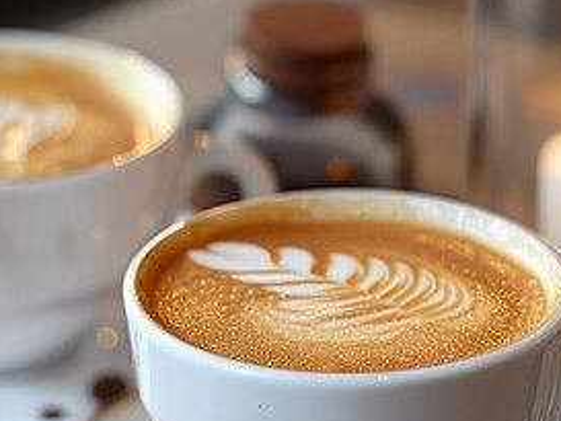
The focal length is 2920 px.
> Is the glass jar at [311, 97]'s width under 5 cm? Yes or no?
No.
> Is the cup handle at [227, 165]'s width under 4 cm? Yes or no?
Yes.
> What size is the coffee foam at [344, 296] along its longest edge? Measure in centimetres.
9.4
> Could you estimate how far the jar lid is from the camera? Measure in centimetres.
85.6
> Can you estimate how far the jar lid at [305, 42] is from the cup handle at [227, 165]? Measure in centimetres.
5.3
